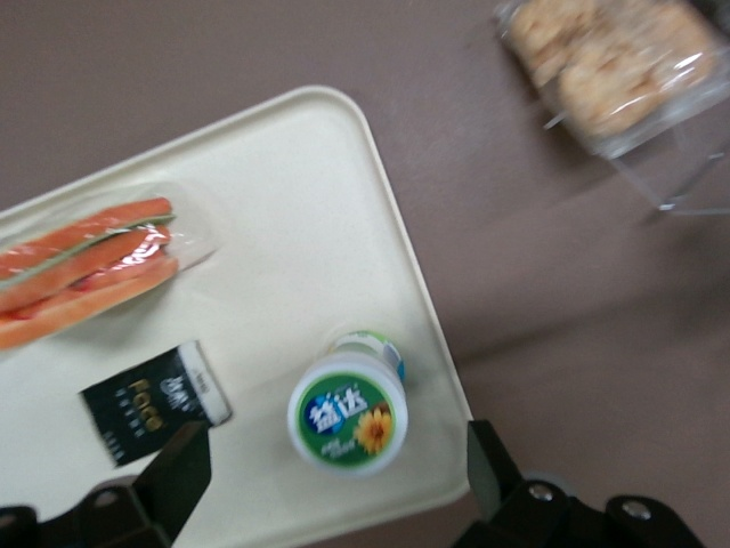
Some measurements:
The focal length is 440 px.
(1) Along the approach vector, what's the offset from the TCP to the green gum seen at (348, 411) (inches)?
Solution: 1.0 inches
